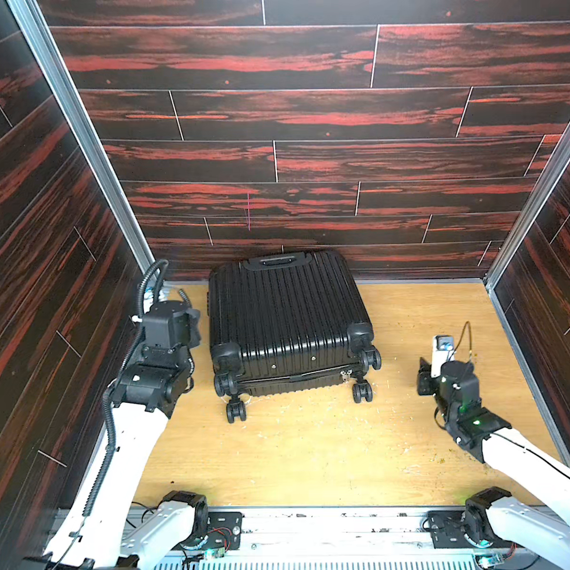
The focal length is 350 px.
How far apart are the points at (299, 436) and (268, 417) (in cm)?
9.5
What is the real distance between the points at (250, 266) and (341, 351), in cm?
36.4
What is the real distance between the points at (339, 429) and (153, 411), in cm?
54.7
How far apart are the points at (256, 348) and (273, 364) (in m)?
0.056
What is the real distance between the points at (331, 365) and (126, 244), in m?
0.753
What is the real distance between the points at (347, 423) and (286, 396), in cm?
17.8
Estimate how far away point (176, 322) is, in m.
0.528
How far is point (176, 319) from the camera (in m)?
0.527
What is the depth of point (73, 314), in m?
0.833
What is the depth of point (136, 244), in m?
1.097
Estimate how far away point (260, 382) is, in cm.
85.4
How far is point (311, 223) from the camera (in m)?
1.051
